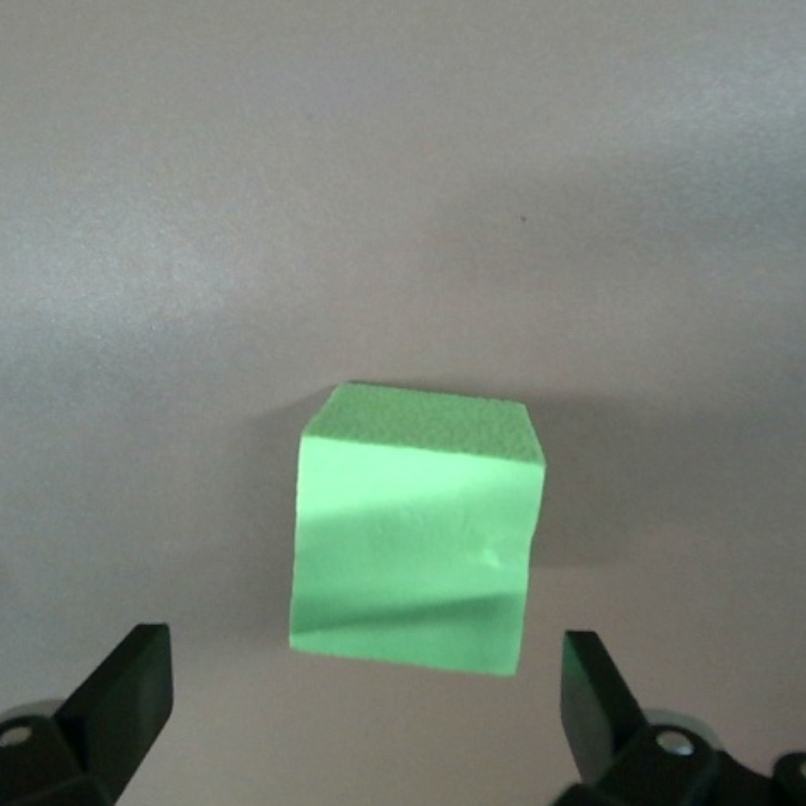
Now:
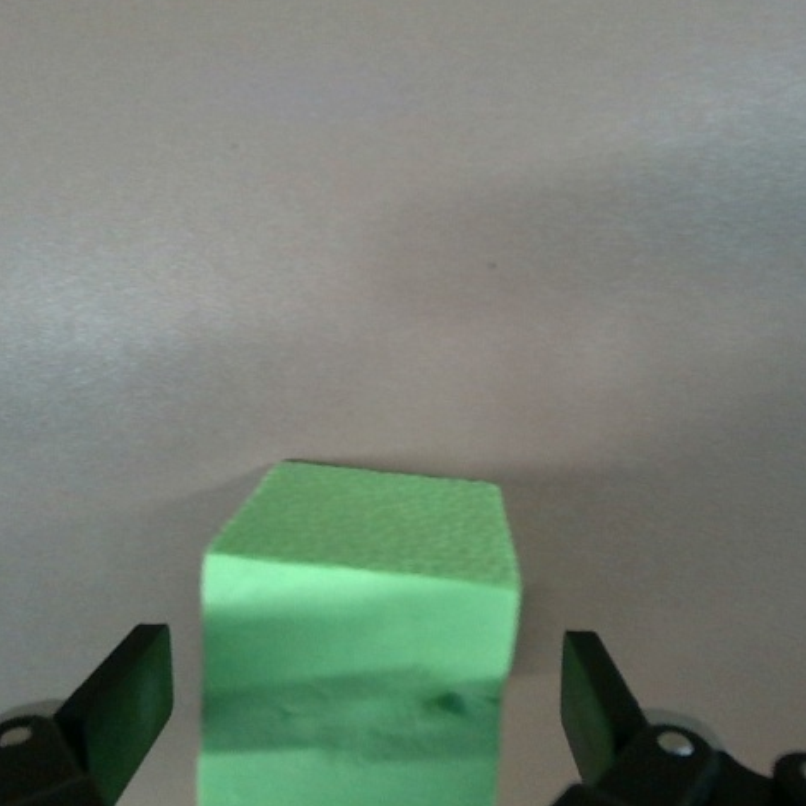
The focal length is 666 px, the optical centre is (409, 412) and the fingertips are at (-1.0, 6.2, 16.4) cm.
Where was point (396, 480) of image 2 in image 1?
[440, 397]
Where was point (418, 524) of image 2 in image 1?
[462, 425]
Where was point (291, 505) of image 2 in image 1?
[360, 410]
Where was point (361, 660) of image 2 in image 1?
[420, 524]
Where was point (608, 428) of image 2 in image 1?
[618, 358]
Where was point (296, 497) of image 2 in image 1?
[362, 405]
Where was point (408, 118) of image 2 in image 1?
[456, 96]
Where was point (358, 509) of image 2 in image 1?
[413, 414]
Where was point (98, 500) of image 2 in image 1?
[188, 415]
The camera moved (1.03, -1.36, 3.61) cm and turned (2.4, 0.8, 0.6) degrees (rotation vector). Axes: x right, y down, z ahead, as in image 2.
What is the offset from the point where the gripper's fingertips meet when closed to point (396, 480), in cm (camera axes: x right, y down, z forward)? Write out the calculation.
Same point in image 1: (440, 397)
Lens distortion: small
Corrected for the turn = (440, 397) rotated by (-2.4, -0.8, -0.6) degrees = (431, 425)
Shift in y = 425 − 480 = -55 px
Pixels from centre = 425 − 412 = 13 px
Depth = (focal length × move down − pixels from centre × move ahead) / shift = (666 × (-1.36) − 13 × 3.61) / (-55) = (-905.76 − 46.93) / (-55) = -952.69 / (-55) = 17.3 cm
Right of the camera = (x − centre x) × depth / focal length = (396 − 409) × 17.3 / 666 = -0.3 cm
Down from the camera = (y − centre y) × depth / focal length = (480 − 412) × 17.3 / 666 = 1.8 cm
Offset = (right, down, depth) − fingertips = (-0.3, 1.8, 17.3) − (-1.0, 6.2, 16.4) = (0.7, -4.4, 0.9) cm
Between the fingers? no
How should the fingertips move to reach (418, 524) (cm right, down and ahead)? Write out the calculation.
Same point in image 1: (462, 425)
Lens distortion: small
Corrected for the turn = (462, 425) rotated by (-2.4, -0.8, -0.6) degrees = (453, 452)
Shift in y = 452 − 524 = -72 px
Pixels from centre = 452 − 412 = 40 px
Depth = (focal length × move down − pixels from centre × move ahead) / shift = (666 × (-1.36) − 40 × 3.61) / (-72) = (-905.76 − 144.4) / (-72) = -1050.16 / (-72) = 14.6 cm
Right of the camera = (x − centre x) × depth / focal length = (418 − 409) × 14.6 / 666 = 0.2 cm
Down from the camera = (y − centre y) × depth / focal length = (524 − 412) × 14.6 / 666 = 2.5 cm
Offset = (right, down, depth) − fingertips = (0.2, 2.5, 14.6) − (-1.0, 6.2, 16.4) = (1.2, -3.7, -1.8) cm
Between the fingers? no
